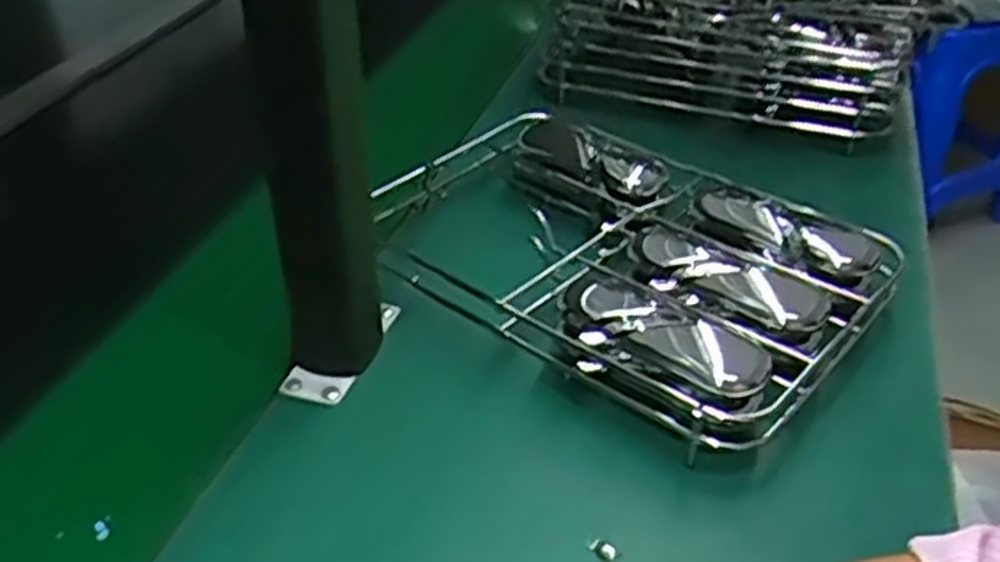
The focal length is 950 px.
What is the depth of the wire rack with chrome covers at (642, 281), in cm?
67.6
